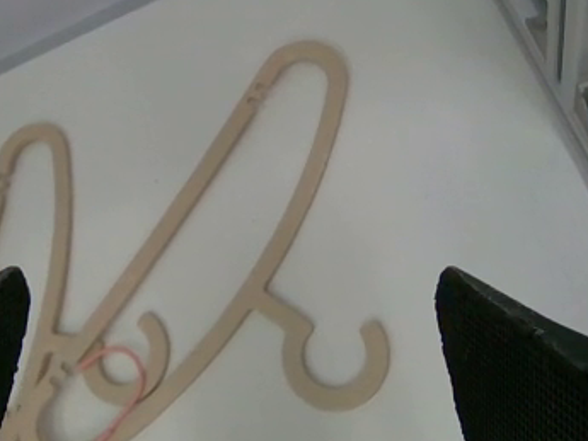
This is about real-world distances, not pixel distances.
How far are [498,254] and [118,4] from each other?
0.47 metres

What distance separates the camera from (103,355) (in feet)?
1.82

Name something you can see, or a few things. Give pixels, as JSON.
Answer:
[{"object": "beige hanger", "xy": [288, 229]}]

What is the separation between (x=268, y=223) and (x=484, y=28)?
239 millimetres

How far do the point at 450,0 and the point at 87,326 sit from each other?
0.41m

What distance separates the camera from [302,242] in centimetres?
53.7

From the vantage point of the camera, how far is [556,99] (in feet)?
1.68

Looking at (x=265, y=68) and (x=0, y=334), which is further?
(x=265, y=68)

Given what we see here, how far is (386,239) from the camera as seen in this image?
1.695ft

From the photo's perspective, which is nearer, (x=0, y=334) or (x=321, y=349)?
(x=0, y=334)

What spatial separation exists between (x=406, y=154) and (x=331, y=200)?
6.9 cm

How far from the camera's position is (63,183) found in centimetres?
62.8

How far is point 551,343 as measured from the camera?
0.337 feet

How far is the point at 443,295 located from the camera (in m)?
0.15

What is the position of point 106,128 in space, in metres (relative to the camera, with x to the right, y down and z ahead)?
(-0.183, -0.090, 0.637)

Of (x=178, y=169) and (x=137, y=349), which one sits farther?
(x=178, y=169)

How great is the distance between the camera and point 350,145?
1.808 feet

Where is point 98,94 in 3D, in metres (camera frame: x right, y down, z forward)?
(-0.197, -0.127, 0.655)
